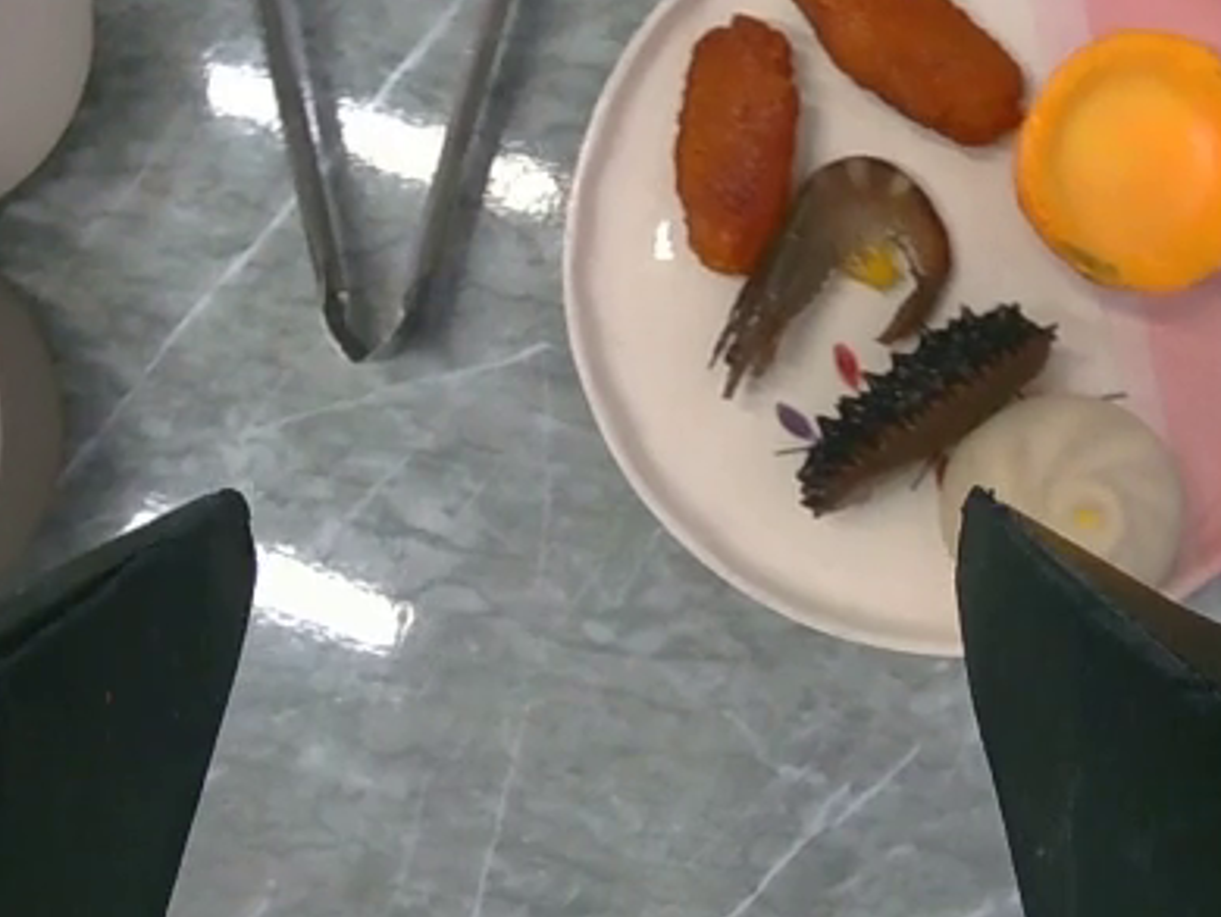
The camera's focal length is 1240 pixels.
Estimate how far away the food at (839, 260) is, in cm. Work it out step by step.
Real span ~ 5.6 cm
Edge pixels: (740, 292), (942, 227)
Apparent span = sqrt((942 - 740)**2 + (292 - 227)**2) = 212 px
Depth = focal length * real span / apparent span = 1240 * 5.6 / 212 = 32.8 cm
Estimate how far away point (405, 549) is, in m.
0.352
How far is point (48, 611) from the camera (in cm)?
10.5
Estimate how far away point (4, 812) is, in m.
0.094
